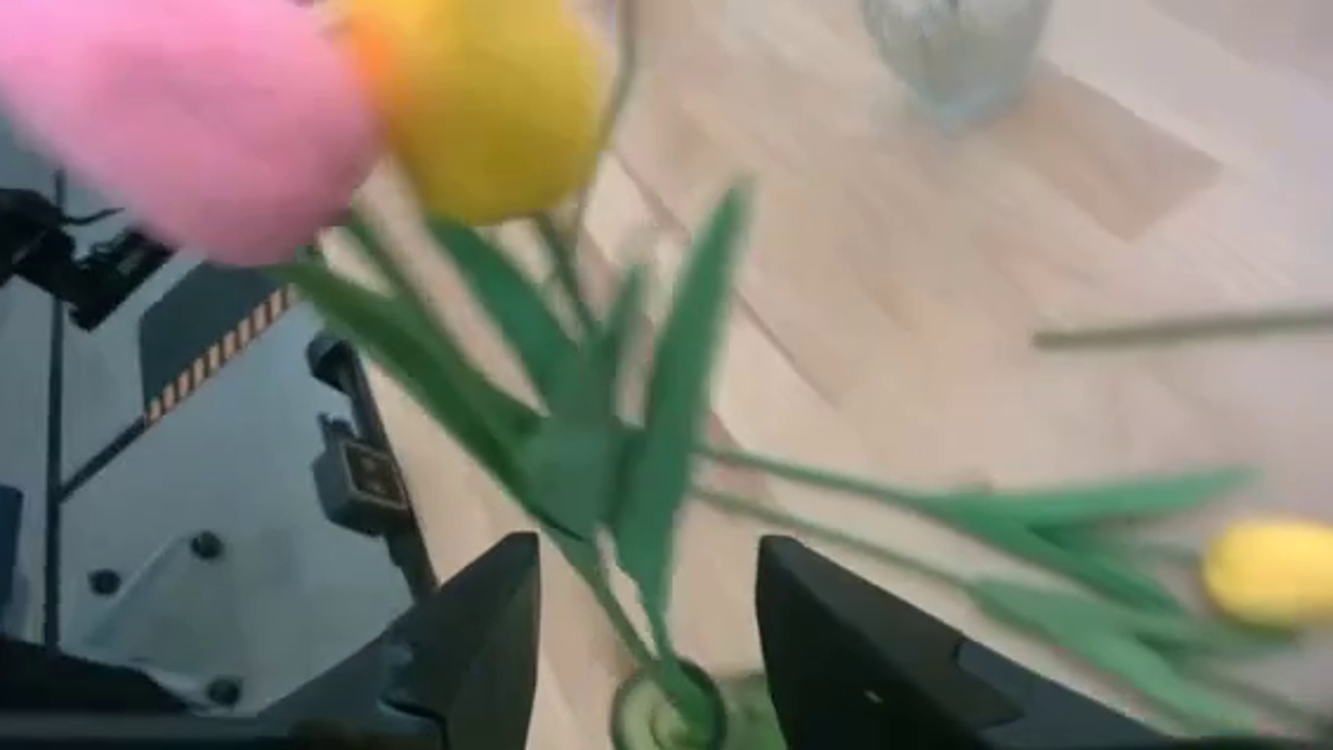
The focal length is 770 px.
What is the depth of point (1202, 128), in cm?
33.0
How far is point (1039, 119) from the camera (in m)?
0.369
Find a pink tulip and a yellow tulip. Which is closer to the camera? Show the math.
Pink tulip: pixel (192, 97), depth ≈ 9.6 cm
Yellow tulip: pixel (1268, 574), depth ≈ 24.2 cm
Depths: 9.6 < 24.2
Closer to the camera: pink tulip
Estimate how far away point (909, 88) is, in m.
0.375
